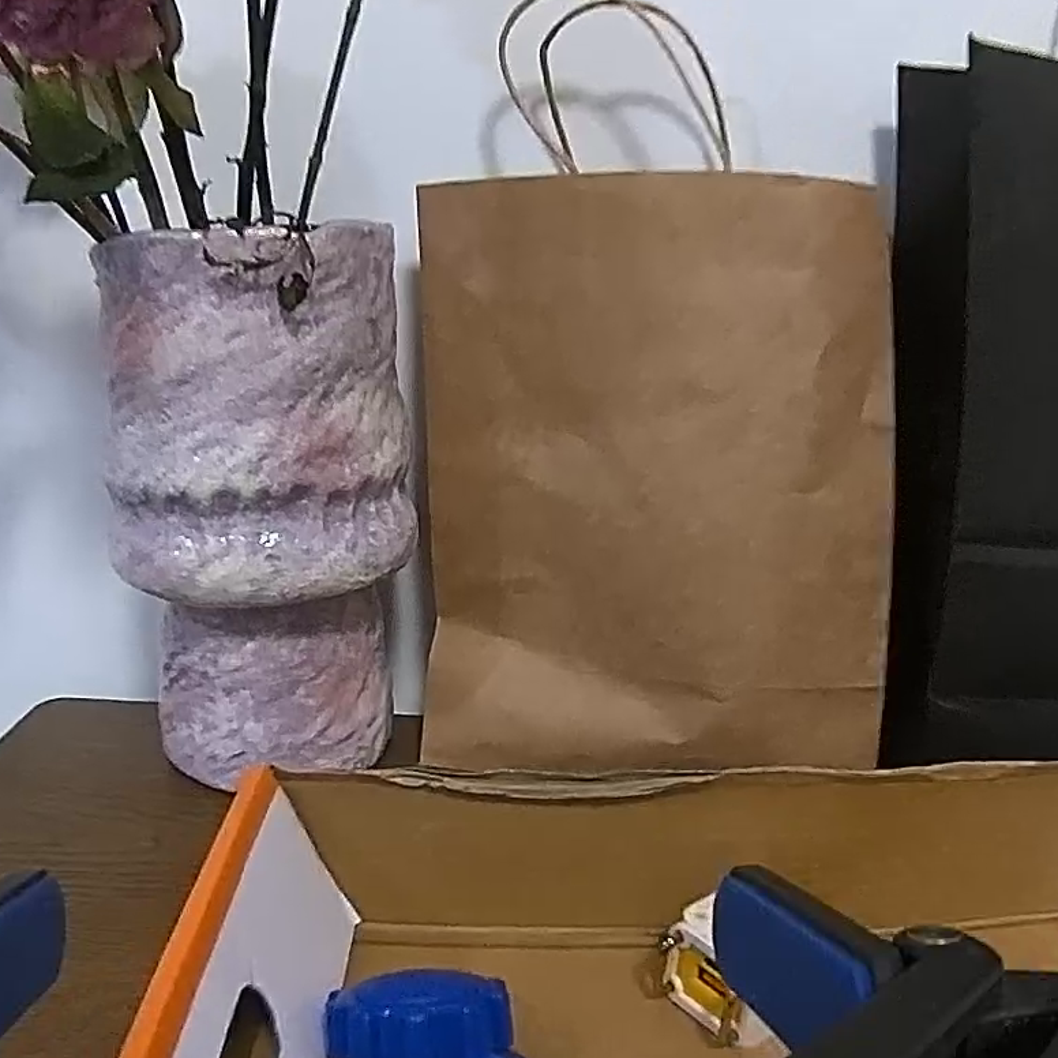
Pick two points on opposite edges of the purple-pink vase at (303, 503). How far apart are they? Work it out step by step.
Real size ≈ 12.1 cm
Opposite edges: (114, 514), (409, 497)
Apparent size = √((409 - 114)² + (514 - 497)²) = 295 px
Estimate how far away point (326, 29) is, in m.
0.421
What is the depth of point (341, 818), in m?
0.324
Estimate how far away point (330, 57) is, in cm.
42.5
